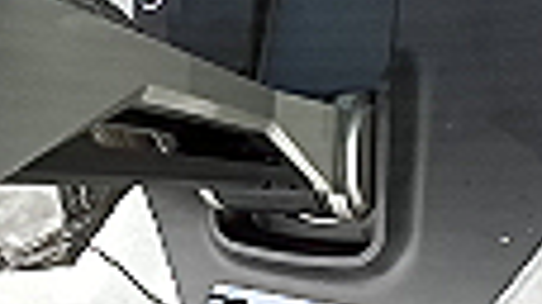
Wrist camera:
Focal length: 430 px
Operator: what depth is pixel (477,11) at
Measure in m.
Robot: About 0.395 meters from the camera.
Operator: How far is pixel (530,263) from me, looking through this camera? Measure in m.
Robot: About 0.342 meters from the camera.
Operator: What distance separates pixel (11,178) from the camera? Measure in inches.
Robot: 6.7 inches, roughly.
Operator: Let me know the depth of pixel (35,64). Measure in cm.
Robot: The depth is 15.8 centimeters.
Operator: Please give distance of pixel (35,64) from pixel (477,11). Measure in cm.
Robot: It comes to 37.8 centimeters.
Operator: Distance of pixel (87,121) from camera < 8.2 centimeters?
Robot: No.
